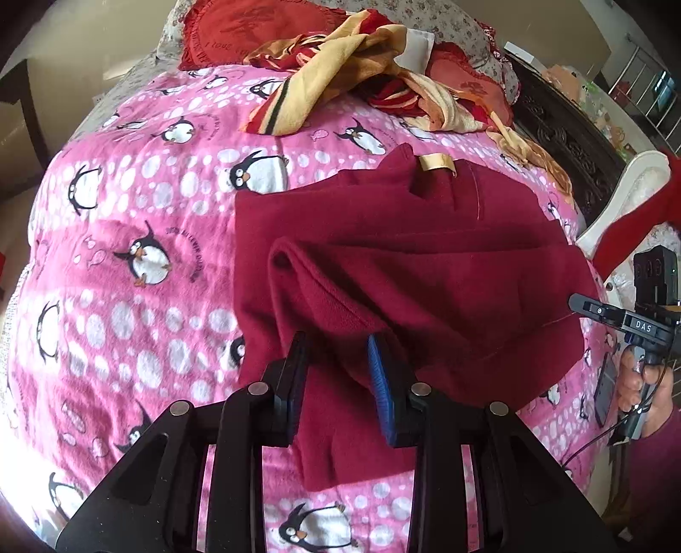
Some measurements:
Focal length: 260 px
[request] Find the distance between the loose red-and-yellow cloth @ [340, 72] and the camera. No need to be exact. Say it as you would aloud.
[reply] twenty-one centimetres
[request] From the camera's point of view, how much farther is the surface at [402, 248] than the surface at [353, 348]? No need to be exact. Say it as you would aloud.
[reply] five centimetres
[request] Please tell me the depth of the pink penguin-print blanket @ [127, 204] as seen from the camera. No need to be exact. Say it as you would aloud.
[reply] sixteen centimetres
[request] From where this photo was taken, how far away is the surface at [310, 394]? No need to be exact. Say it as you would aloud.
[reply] twelve centimetres
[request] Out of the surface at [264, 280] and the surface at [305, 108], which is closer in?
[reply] the surface at [264, 280]
